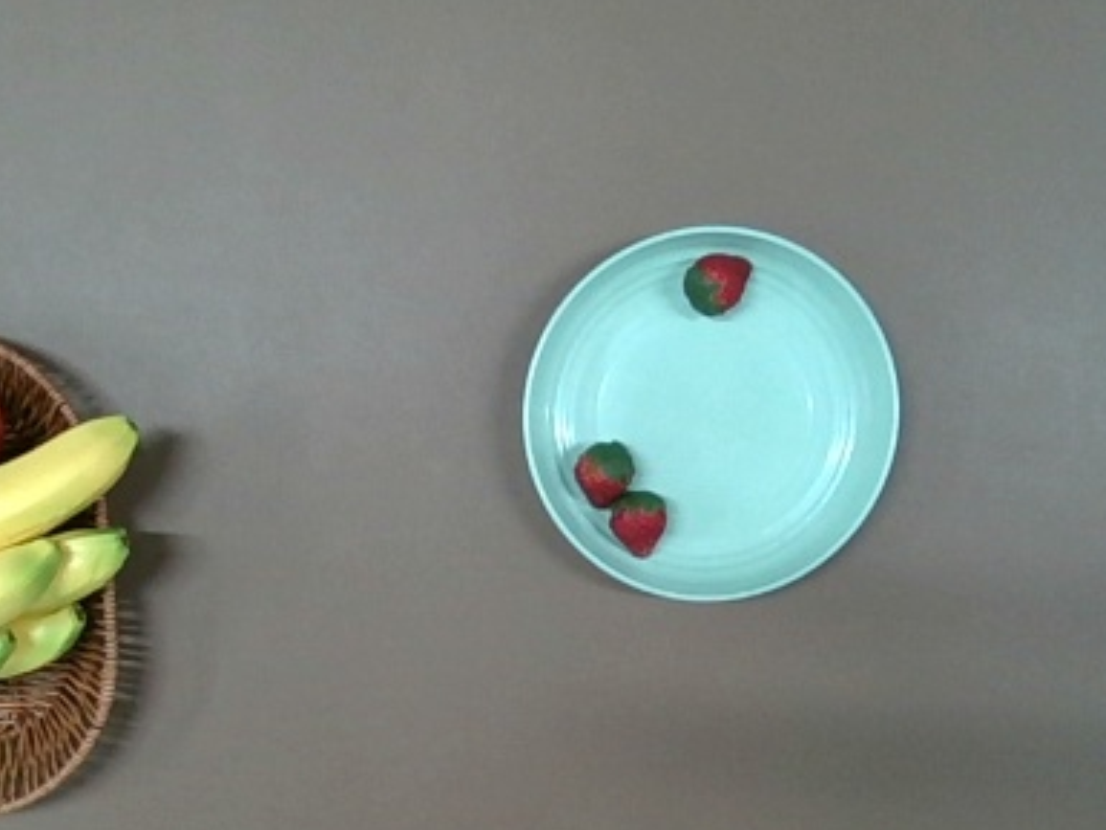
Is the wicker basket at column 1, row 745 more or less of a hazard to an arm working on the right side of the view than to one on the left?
Less.
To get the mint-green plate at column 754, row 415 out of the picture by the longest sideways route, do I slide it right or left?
Left.
